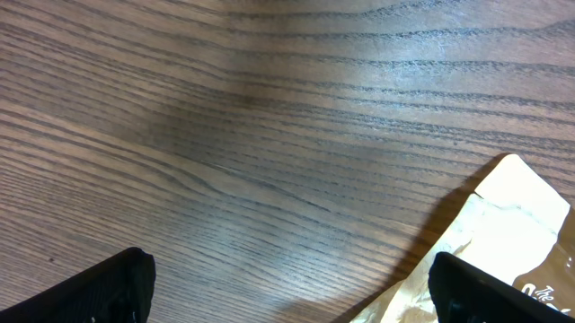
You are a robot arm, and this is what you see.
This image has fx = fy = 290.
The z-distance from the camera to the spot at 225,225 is 16.9 centimeters.
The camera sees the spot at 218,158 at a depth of 15.7 centimeters.
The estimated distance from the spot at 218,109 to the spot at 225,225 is 6.7 centimeters.
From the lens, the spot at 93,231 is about 17.8 centimeters away.
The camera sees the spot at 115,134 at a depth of 15.8 centimeters.
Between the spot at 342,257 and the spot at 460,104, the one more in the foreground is the spot at 460,104.
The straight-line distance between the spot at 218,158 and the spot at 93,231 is 9.6 centimeters.
